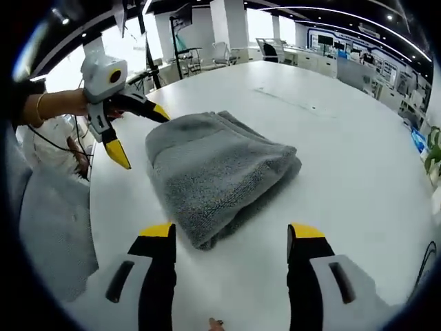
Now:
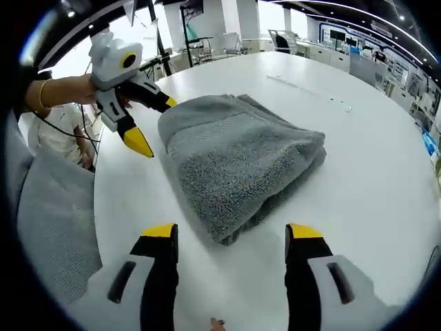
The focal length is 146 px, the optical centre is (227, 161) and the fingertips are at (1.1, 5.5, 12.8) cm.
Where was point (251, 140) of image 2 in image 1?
[226, 157]
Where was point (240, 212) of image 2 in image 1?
[214, 222]
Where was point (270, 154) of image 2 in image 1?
[242, 170]
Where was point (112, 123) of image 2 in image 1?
[98, 135]
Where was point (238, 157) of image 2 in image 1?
[214, 174]
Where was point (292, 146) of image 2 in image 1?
[262, 161]
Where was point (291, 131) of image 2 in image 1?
[265, 146]
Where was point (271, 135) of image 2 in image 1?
[245, 151]
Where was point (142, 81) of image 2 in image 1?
[131, 92]
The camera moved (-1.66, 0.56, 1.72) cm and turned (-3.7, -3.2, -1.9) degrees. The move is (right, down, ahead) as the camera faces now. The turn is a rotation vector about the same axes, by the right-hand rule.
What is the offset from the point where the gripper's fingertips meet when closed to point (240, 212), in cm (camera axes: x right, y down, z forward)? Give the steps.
In image 1: (214, 222)
Lens distortion: too large to triangulate
Depth by eye ≈ 11.3 cm
Right of the camera ≈ 1.1 cm
Down from the camera ≈ 4.1 cm
From the fingertips = (right, down, depth) - fingertips = (1.1, 4.1, 11.3) - (1.1, 5.5, 12.8) = (0.0, -1.4, -1.5) cm
Between the fingers? maybe
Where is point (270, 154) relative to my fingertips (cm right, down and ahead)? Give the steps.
In image 1: (242, 170)
Lens distortion: small
With the camera's turn undone = (242, 170) rotated by (3.7, 3.2, 1.9) degrees = (250, 161)
Parallax in x = 250 - 270 = -20 px
Pixels from centre = 250 - 227 = 23 px
Depth = (focal length · move right - pixels from centre · move ahead) / parallax = (146 · (-1.66) - 23 · 1.72) / (-20) = (-242.36 - 39.56) / (-20) = -281.92 / (-20) = 14.1 cm
Right of the camera = (x - centre x) · depth / focal length = (270 - 227) · 14.1 / 146 = 4.2 cm
Down from the camera = (y - centre y) · depth / focal length = (154 - 161) · 14.1 / 146 = -0.7 cm
From the fingertips = (right, down, depth) - fingertips = (4.2, -0.7, 14.1) - (1.1, 5.5, 12.8) = (3.1, -6.2, 1.3) cm
Between the fingers? no
